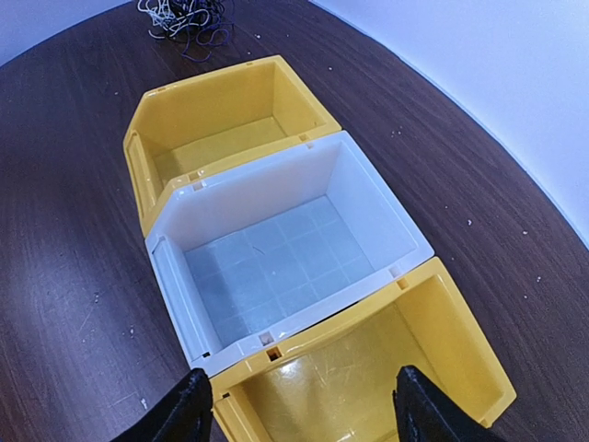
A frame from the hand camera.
Query: In this picture, how far from the camera is point x=69, y=120 (cm)? Leave out the unit.
Result: 33.0
Query: From the camera, how far is point x=332, y=123 (cm)? Leave out the unit.
Result: 24.6
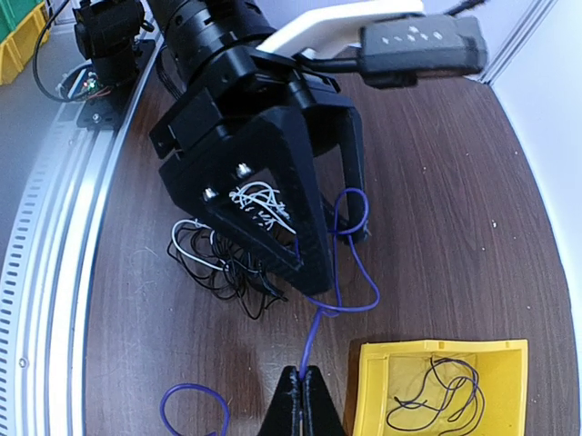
Query: In this picture, how far from the camera is point x=324, y=336 (cm)? Leave out the unit.
Result: 29.4
Query: From the camera, how far is point x=180, y=384 (cm)? Leave out the unit.
Result: 24.7
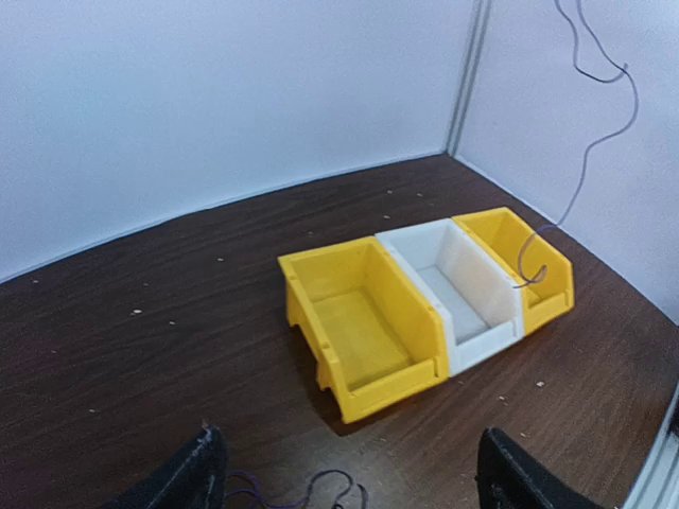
Query: In this picture, how far from the camera is point x=166, y=121 (cm)? Leave out the unit.
Result: 46.7
Query: From the camera, how far is point x=291, y=379 (cm)? Leave out the unit.
Result: 35.9
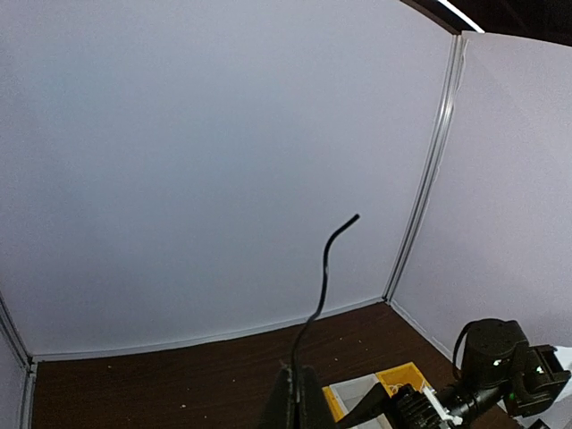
Query: In this picture, how far from the camera is point x=59, y=249 (cm)? Leave out the unit.
Result: 49.0
Query: From the camera, how far is point x=204, y=204 (cm)? Leave out the unit.
Result: 61.3
